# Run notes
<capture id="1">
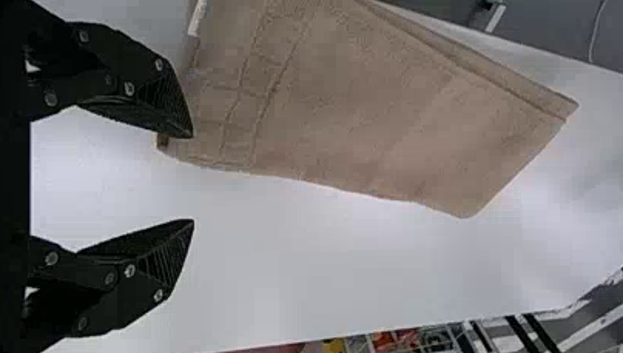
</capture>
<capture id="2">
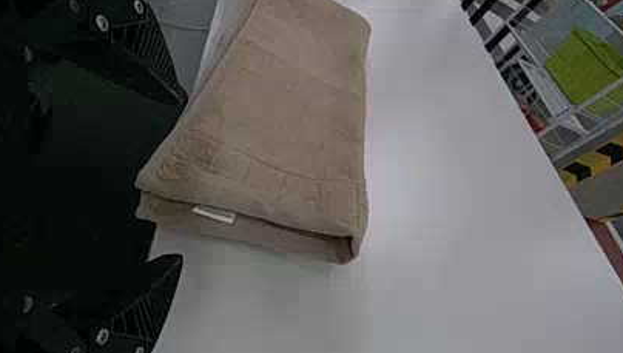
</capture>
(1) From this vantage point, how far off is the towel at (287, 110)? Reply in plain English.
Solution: Approximately 33.9 cm.
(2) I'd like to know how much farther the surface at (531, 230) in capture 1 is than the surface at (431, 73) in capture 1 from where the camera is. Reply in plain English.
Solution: 28.4 cm farther.
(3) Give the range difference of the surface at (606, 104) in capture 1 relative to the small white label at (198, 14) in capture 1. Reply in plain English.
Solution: About 17.5 cm further away.
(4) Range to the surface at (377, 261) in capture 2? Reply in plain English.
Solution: I'd estimate 30.3 cm.
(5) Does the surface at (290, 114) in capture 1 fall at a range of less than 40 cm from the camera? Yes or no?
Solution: Yes
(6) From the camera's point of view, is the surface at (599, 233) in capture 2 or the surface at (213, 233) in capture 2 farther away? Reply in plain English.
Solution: The more distant is the surface at (599, 233) in capture 2.
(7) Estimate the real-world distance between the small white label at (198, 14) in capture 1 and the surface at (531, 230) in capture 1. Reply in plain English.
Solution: It comes to 62.4 cm.
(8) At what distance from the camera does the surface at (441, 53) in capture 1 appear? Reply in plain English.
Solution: About 29.5 cm.
